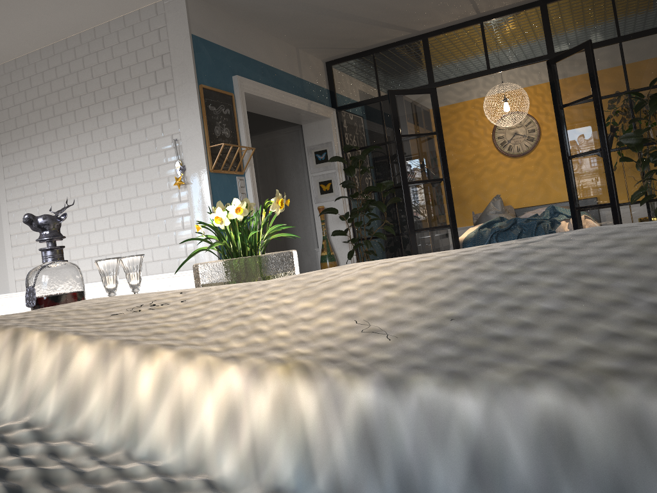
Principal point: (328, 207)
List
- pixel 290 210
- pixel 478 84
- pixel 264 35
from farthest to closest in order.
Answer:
pixel 478 84, pixel 290 210, pixel 264 35

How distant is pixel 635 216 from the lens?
591 cm

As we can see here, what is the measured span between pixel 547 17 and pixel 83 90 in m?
4.93

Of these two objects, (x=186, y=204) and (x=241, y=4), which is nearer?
(x=186, y=204)

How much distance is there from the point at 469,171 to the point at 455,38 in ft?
9.98

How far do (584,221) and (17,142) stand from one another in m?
6.00

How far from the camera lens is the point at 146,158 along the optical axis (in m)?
5.11

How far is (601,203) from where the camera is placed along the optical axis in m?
5.78

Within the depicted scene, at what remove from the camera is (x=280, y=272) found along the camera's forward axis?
1562mm

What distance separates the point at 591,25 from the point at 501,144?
3087mm

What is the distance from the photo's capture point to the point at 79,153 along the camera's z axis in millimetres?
5483

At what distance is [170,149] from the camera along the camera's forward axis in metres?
5.00

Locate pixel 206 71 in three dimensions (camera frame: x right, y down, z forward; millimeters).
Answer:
(-1082, -1210, 5051)

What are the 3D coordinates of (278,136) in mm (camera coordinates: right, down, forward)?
(-711, -1006, 8015)

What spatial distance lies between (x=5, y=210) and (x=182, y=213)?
236 centimetres

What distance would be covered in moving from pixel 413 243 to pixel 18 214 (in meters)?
4.25

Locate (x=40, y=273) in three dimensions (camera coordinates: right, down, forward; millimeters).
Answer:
(-812, 186, 1601)

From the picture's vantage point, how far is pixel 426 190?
21.8 ft

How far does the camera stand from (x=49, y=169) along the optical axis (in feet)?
18.6

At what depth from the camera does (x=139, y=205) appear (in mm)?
5156

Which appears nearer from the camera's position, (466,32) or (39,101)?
(39,101)

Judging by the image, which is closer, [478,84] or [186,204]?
[186,204]

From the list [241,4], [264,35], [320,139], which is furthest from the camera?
[320,139]
